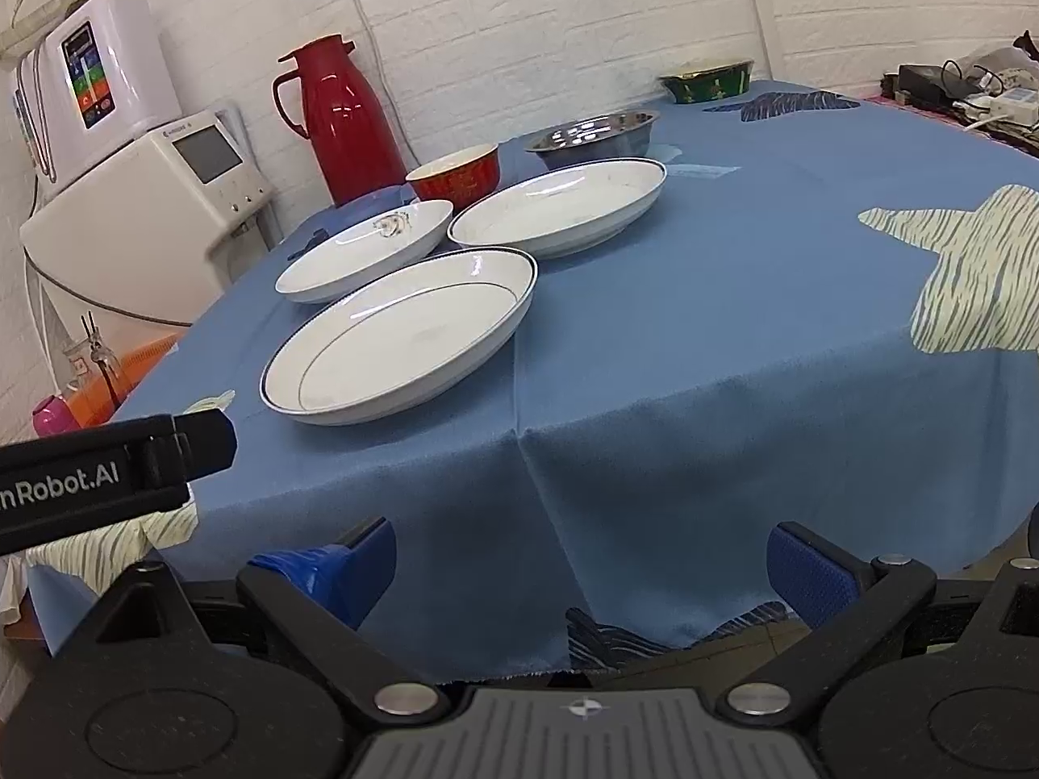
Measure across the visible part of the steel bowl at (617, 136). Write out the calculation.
Physical size ≈ 12.6 cm
Edge pixels: (527, 150), (651, 131)
Size in pixels = sqrt((651 - 527)^2 + (150 - 131)^2) = 125 px
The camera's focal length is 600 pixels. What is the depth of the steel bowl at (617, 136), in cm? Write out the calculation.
Depth = focal length * physical size / size in pixels = 600 * 12.6 / 125 = 60.5 cm
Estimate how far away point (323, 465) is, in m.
0.282
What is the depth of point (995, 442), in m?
0.271
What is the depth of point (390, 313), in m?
0.399
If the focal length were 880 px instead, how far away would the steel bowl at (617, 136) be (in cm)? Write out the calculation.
Depth = focal length * physical size / size in pixels = 880 * 12.6 / 125 = 88.7 cm
